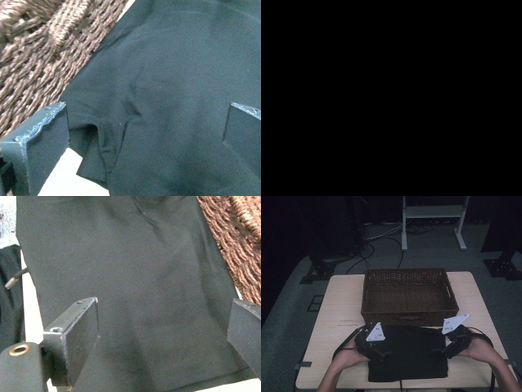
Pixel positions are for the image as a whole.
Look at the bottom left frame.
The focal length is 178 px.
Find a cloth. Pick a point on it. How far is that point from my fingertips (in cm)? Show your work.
Where the fingertips would meet: at (159, 304), depth ≈ 11.2 cm
Cloth: at (127, 257), depth ≈ 18.8 cm
Ahead = object depth − fingertip depth = 18.8 − 11.2 = 7.6 cm
Right of the fingertips ≈ -2.7 cm
Down from the fingertips ≈ -4.5 cm
Distance = √(ahead² + right² + down²) = √(7.6² + (-2.7)² + (-4.5)²) = 9.2 cm
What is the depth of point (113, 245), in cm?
19.4
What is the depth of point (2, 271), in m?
0.300
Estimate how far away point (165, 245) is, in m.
0.196
